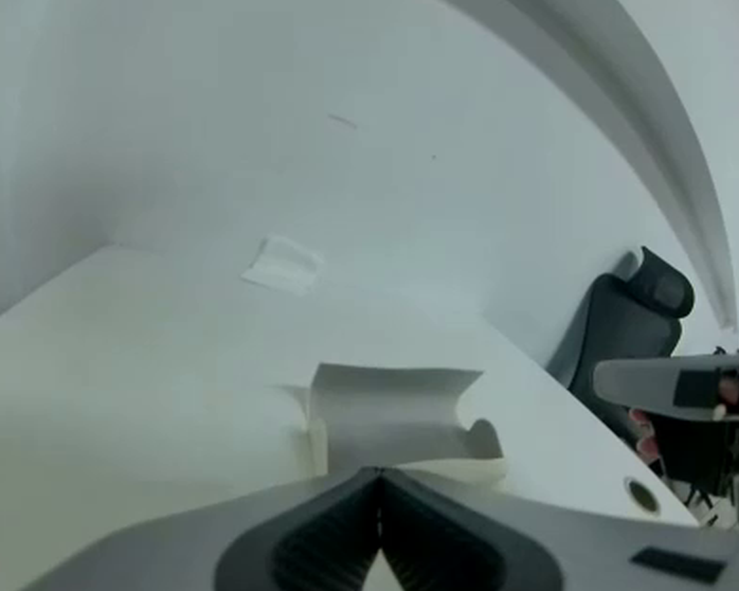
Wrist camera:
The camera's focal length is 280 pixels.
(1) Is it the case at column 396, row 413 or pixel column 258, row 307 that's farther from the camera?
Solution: pixel column 258, row 307
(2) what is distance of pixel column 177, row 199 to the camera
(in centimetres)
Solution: 41.0 cm
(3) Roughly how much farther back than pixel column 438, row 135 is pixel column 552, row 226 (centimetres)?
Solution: 14.1 cm
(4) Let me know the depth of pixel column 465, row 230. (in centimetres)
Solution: 56.7 cm
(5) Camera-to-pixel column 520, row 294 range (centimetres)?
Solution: 67.6 cm
